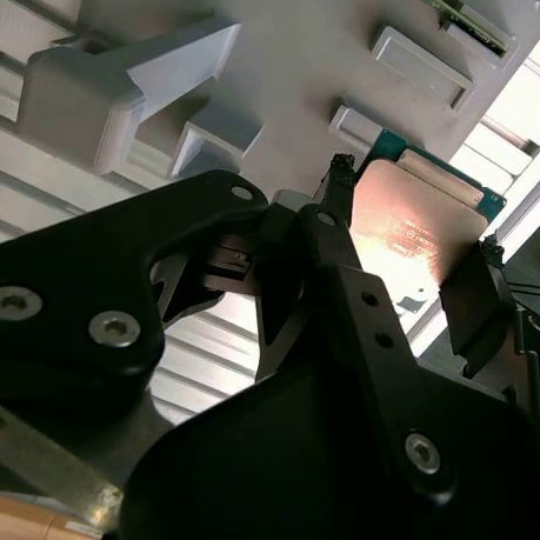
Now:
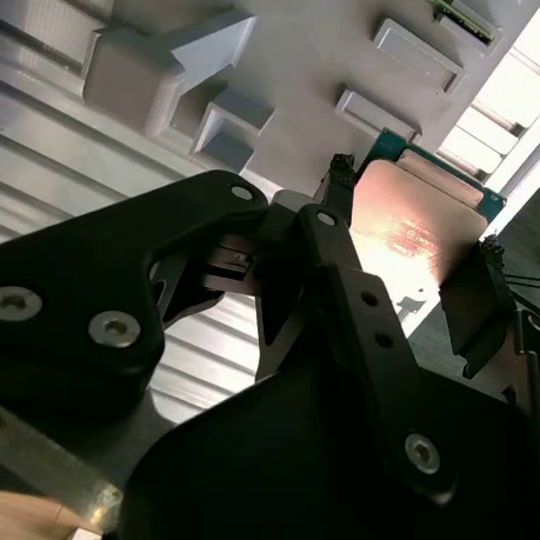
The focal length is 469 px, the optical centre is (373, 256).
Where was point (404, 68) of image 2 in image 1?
[406, 82]
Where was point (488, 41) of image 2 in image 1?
[502, 52]
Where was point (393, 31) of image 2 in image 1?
[394, 40]
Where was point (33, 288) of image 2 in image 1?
on the gripper
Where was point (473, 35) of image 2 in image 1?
[484, 46]
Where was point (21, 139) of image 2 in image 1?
out of view
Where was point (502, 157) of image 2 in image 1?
[514, 177]
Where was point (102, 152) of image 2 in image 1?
[75, 171]
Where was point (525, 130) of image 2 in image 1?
[539, 148]
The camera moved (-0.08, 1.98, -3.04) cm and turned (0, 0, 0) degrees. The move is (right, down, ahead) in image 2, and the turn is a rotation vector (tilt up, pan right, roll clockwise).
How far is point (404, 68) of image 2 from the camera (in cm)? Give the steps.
Same point in image 1: (406, 82)
Lens distortion: small
With the camera's turn undone = (406, 82) rotated by (0, 0, 0) degrees = (406, 82)
Parallax in y = 82 − 68 = 14 px
Pixels from centre = 82 − 256 = -174 px
Depth = (focal length × move down − pixels from centre × move ahead) / parallax = (469 × 1.98 − (-174) × (-3.04)) / 14 = (928.62 − 528.96) / 14 = 399.66 / 14 = 28.5 cm
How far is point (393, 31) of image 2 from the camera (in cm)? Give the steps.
Same point in image 1: (394, 40)
Lens distortion: small
With the camera's turn undone = (394, 40) rotated by (0, 0, 0) degrees = (394, 40)
Parallax in y = 40 − 31 = 9 px, too small to triangulate
Estimated depth ≈ 27.2 cm
